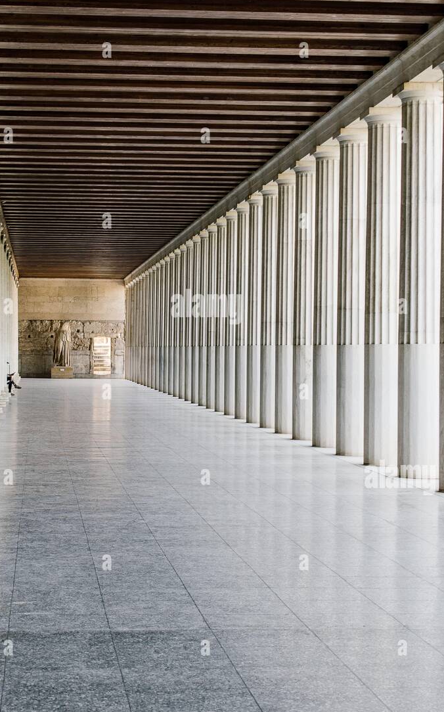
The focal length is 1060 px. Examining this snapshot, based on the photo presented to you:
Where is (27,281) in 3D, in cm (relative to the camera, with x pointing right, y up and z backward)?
(-1468, 562, -7927)

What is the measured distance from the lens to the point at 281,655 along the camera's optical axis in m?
7.00

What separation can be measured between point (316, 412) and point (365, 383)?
4060 millimetres

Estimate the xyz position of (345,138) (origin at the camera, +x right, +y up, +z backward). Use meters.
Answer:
(2.60, 4.57, -22.11)

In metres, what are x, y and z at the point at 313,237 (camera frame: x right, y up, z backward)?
(2.26, 2.93, -26.04)

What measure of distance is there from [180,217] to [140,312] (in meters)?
28.1

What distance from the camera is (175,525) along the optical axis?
12.2 meters

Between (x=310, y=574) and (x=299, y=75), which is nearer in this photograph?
(x=310, y=574)

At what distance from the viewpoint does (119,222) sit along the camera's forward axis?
139 feet

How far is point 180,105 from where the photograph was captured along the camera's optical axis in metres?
22.2

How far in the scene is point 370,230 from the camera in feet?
66.1

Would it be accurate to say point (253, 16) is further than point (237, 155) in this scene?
No

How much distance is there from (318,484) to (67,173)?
16216 millimetres

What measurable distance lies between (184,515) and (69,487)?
2.97 m

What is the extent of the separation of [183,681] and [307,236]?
67.2 ft

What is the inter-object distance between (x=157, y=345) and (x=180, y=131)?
3589 cm

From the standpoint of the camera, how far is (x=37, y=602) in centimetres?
828

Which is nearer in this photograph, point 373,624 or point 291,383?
point 373,624

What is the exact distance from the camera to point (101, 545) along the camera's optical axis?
10.8 meters

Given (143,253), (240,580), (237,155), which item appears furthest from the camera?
(143,253)

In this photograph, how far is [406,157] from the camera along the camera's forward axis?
18.1 metres

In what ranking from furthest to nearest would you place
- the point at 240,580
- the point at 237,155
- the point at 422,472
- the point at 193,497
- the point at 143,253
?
1. the point at 143,253
2. the point at 237,155
3. the point at 422,472
4. the point at 193,497
5. the point at 240,580

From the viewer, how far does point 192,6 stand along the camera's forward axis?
15.8 metres
